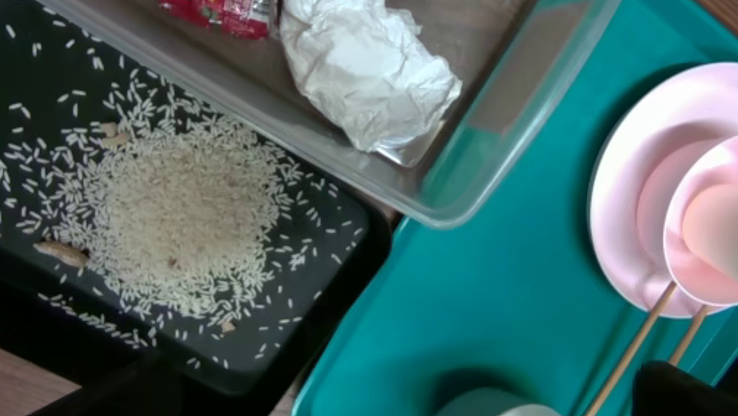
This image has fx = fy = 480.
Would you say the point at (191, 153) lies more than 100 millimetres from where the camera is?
yes
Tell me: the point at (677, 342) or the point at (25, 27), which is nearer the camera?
the point at (25, 27)
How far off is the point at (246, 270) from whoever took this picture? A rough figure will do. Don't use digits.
three hundred twenty-one millimetres
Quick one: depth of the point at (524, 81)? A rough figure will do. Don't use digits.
two hundred forty millimetres
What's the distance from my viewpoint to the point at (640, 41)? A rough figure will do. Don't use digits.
three hundred nine millimetres
